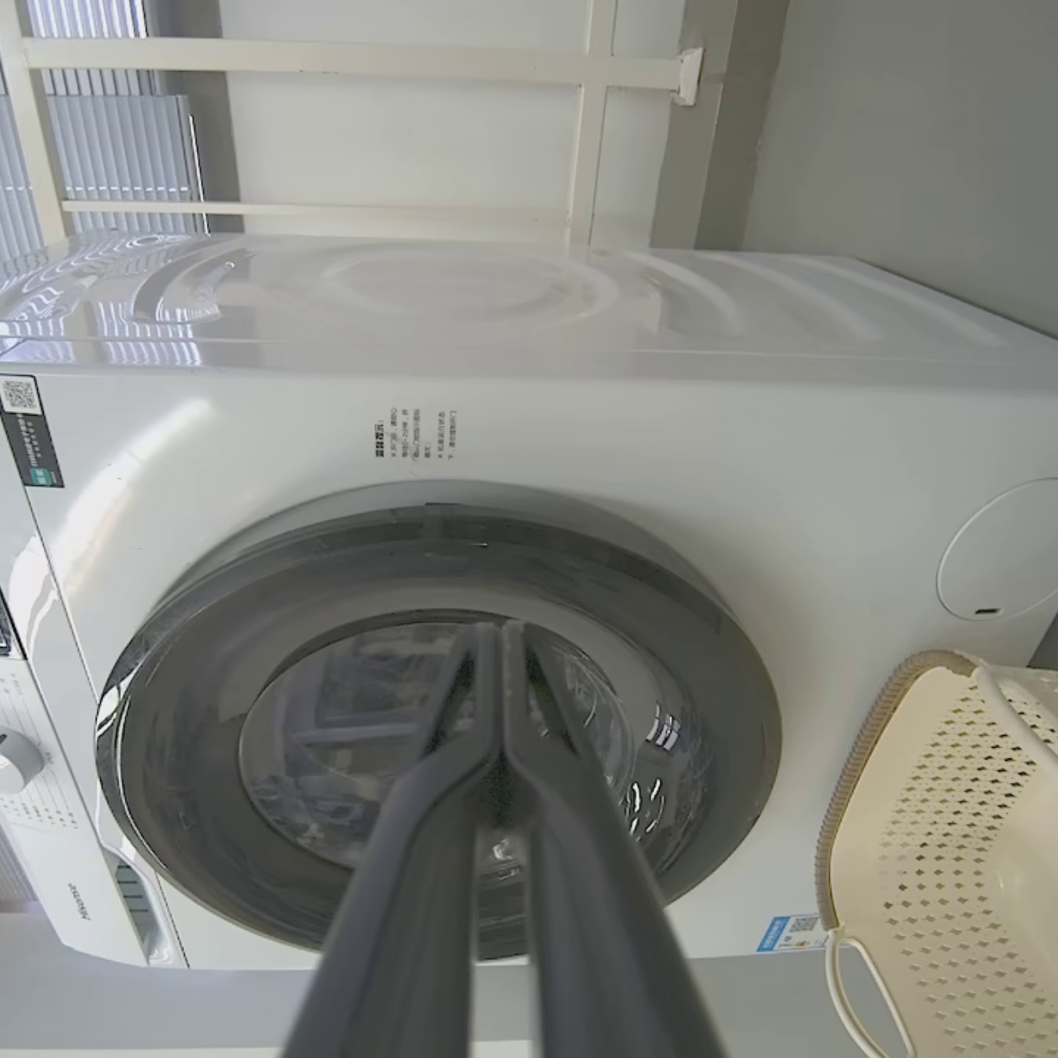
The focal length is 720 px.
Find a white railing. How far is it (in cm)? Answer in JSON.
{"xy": [600, 71], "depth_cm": 98.4}
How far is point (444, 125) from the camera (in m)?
1.067
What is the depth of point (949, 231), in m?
0.604
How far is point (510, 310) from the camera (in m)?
0.505
